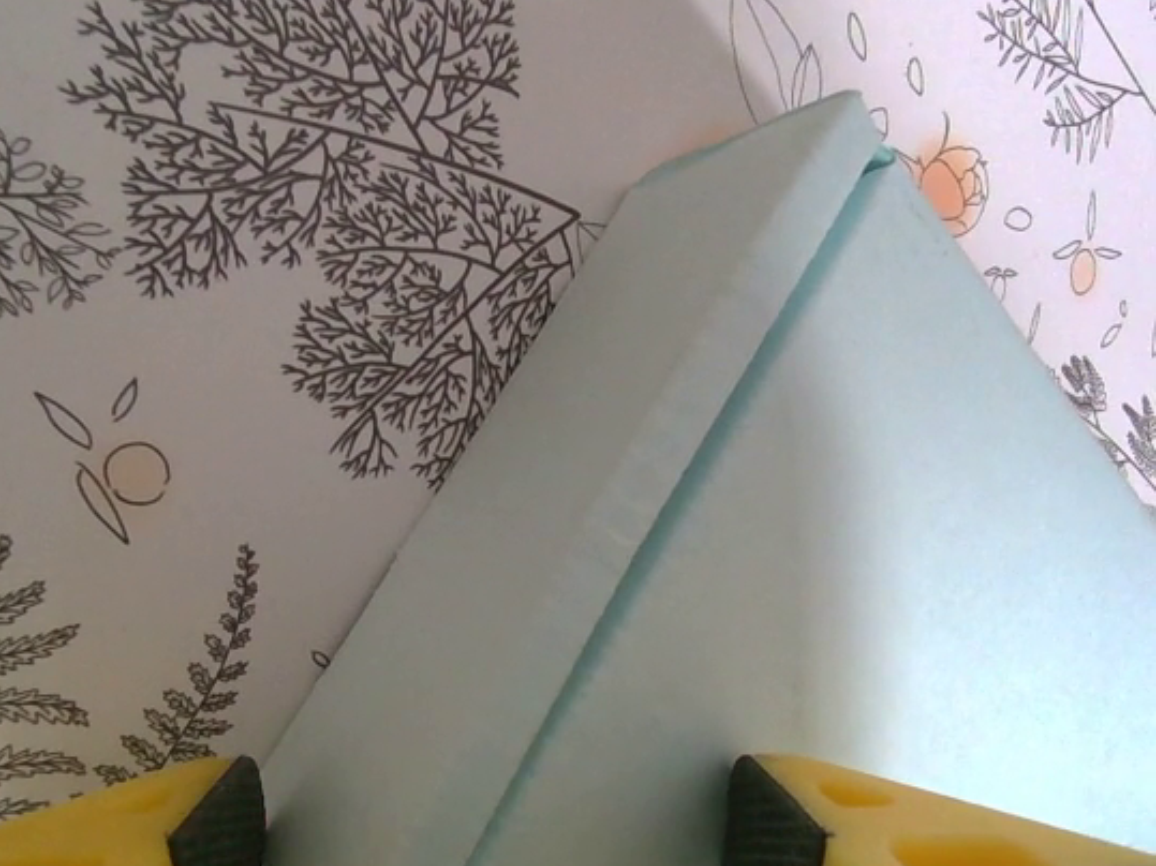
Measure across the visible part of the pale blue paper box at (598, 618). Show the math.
Actual size: about 11.0 cm
Opposite edges: (285, 735), (1085, 437)
Size in the image = sqrt((1085 - 285)^2 + (735 - 437)^2) = 854 px
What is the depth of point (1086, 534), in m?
0.111
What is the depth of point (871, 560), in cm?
9.5
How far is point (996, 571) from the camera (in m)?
0.104
